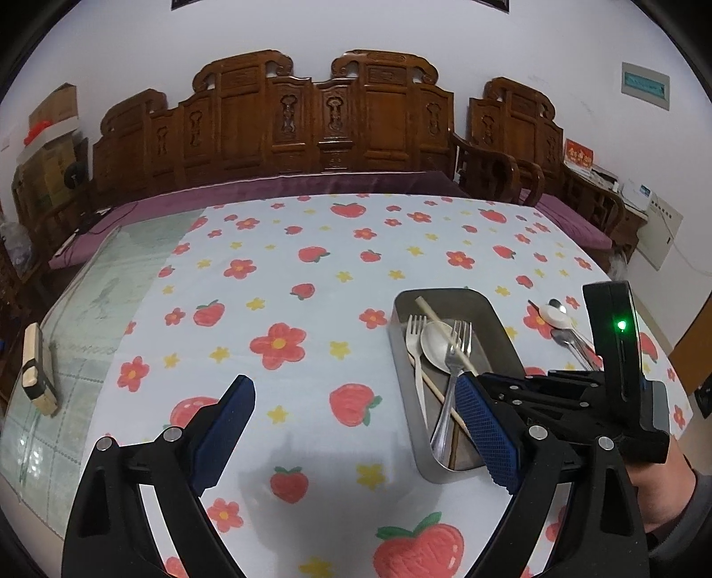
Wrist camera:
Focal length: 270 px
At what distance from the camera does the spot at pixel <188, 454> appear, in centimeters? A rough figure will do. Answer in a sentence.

The range from the camera to the spot at pixel <188, 454> is 6 cm.

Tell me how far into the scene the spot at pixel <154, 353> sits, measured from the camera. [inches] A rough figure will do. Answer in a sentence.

The spot at pixel <154, 353> lies at roughly 12 in from the camera.

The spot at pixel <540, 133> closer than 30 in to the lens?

No

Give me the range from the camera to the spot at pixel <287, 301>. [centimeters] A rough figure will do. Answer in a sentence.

From the viewpoint of this photo, the spot at pixel <287, 301> is 37 cm away.

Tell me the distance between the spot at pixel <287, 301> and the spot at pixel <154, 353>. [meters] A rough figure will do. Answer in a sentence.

A string stretched from the spot at pixel <287, 301> to the spot at pixel <154, 353> would measure 0.21 m.

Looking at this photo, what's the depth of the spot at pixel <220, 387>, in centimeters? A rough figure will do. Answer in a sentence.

Along the camera's viewing axis, the spot at pixel <220, 387> is 27 cm out.

